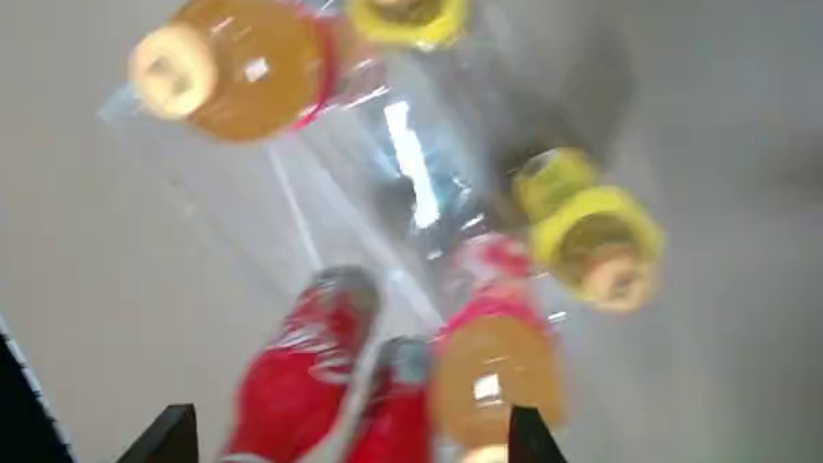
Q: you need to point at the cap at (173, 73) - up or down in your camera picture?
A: up
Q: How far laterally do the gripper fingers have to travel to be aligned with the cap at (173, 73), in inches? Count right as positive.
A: -2.5
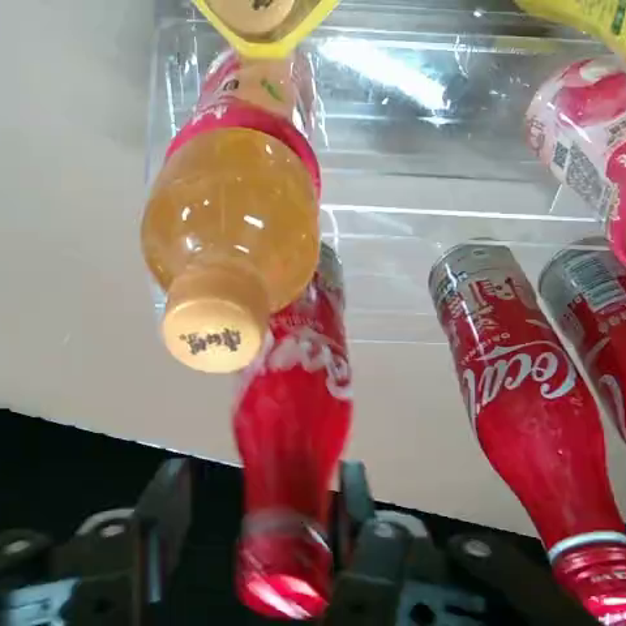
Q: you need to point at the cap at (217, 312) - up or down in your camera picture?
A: up
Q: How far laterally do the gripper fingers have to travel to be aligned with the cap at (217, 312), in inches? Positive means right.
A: -0.5
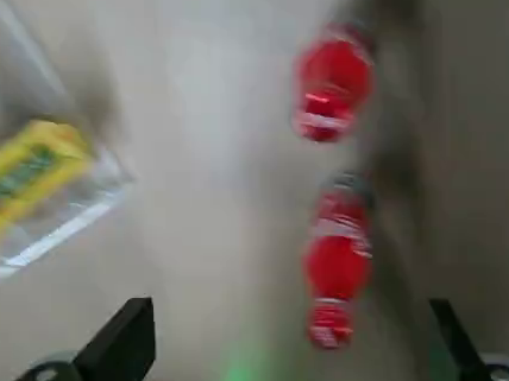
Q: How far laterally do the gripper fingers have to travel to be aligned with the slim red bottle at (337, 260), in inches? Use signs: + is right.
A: 0.8
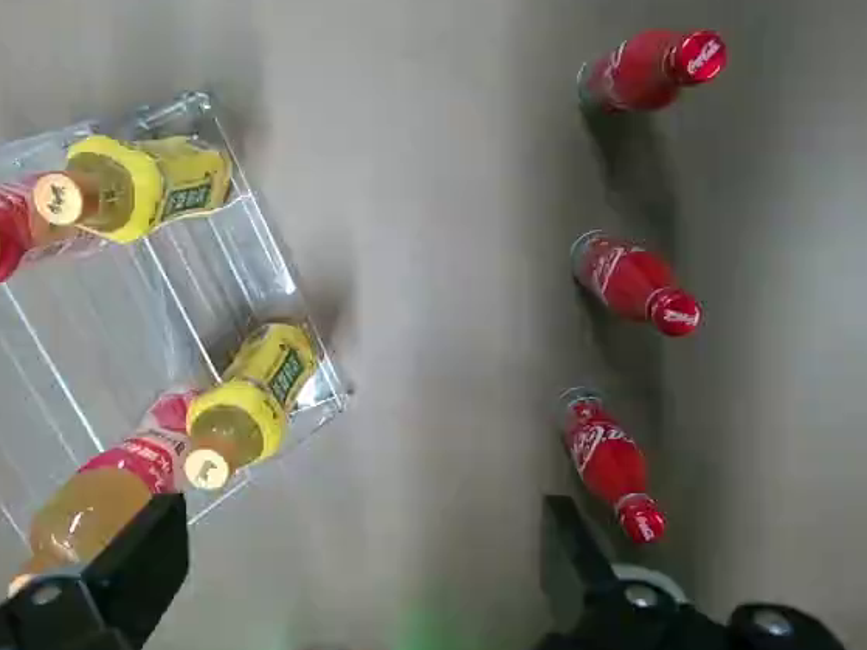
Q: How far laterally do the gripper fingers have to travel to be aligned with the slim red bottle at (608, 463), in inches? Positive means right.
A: 6.5
